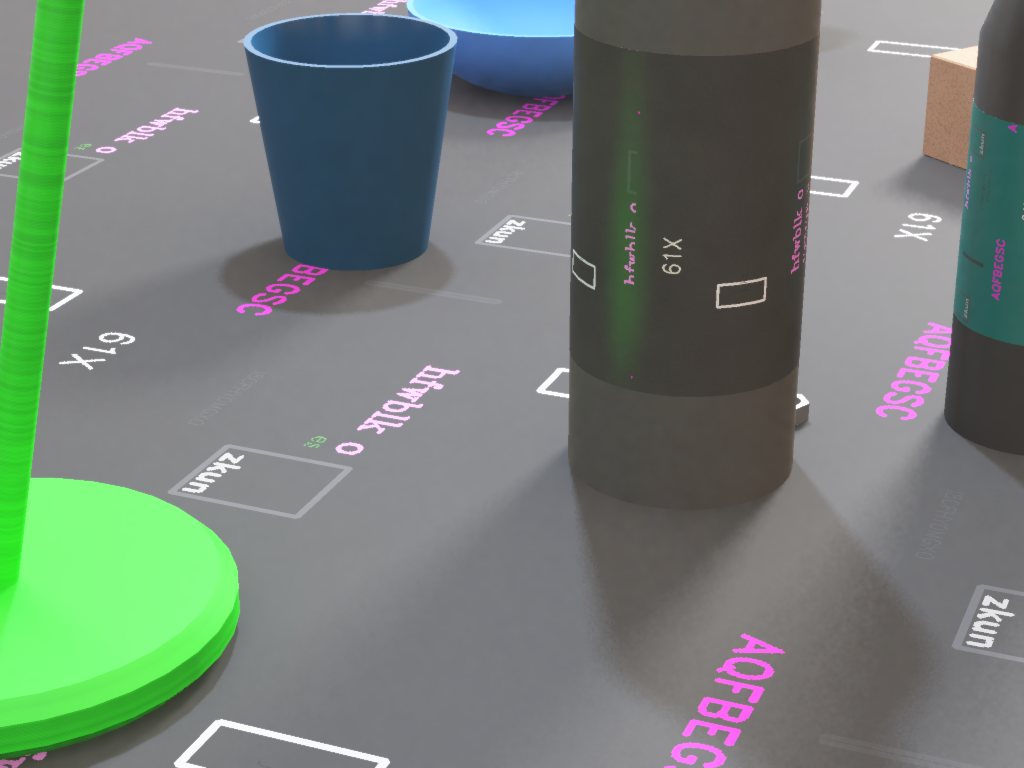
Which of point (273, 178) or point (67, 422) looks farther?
point (273, 178)

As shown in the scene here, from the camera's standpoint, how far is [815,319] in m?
0.84

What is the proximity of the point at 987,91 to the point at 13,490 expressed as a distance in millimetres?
335

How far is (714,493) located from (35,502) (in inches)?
8.42

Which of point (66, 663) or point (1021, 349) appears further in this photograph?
point (1021, 349)

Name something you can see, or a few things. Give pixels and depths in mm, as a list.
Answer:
- cup [352,132]: 850 mm

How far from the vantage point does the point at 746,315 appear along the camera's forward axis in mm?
662

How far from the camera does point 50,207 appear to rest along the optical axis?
1.827ft

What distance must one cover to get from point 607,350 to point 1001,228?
0.14m

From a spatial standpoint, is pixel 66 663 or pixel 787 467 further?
pixel 787 467

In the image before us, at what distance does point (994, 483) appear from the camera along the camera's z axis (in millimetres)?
704

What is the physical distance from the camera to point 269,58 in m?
0.85

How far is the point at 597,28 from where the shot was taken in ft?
2.10

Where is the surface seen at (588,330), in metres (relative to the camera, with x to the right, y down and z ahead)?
(0.025, -0.017, 0.680)

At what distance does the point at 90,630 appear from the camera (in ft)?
1.90

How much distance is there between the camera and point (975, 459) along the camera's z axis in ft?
2.36

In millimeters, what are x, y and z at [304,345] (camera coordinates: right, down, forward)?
(-79, -15, 810)

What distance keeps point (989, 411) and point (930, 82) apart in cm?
33.1
